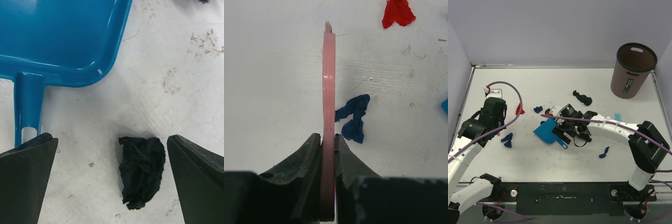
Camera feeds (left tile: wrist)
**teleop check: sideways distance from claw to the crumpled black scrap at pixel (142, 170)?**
3.1 centimeters right

